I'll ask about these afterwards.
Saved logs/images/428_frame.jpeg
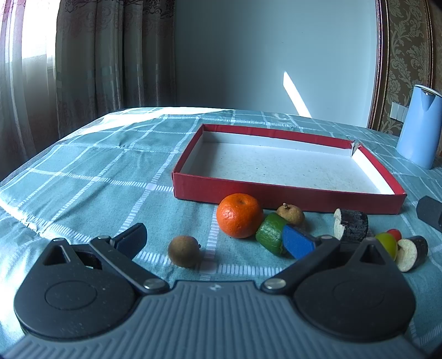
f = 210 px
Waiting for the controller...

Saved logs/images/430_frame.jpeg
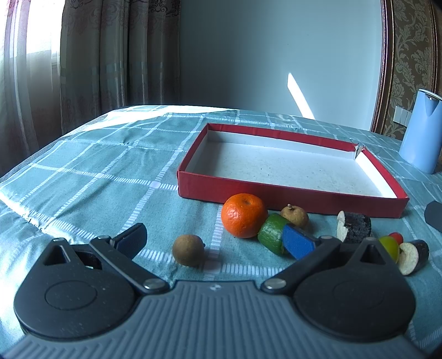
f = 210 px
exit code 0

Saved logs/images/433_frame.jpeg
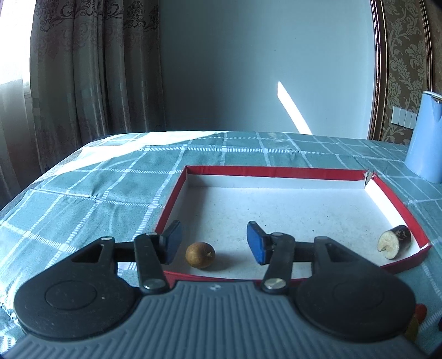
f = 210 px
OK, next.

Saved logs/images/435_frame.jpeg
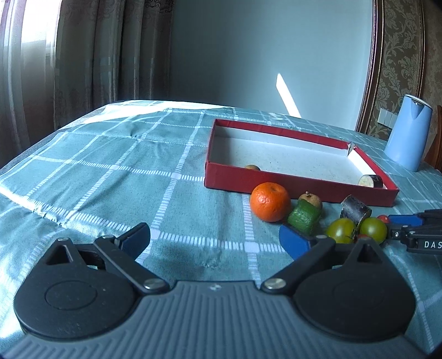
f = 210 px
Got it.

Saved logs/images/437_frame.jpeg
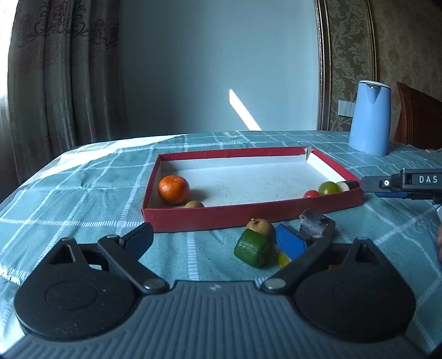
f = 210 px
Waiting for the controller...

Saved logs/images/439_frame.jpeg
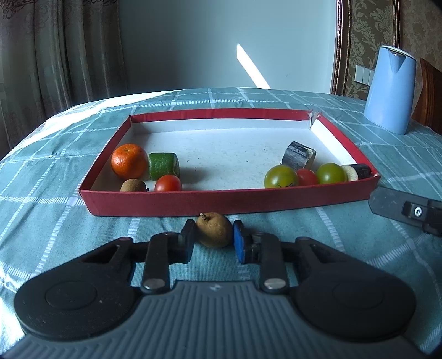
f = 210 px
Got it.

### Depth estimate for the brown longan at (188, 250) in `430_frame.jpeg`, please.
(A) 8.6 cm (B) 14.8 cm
B

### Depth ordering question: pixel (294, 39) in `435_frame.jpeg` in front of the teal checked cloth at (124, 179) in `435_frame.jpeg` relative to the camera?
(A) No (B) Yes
A

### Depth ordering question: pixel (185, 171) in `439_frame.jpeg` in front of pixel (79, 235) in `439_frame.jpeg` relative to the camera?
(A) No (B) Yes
A

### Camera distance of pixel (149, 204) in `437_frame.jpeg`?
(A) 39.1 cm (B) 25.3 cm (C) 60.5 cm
B

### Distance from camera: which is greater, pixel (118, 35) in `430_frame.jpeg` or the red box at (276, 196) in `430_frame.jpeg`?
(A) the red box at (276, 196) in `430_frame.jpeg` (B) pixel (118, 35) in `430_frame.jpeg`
B

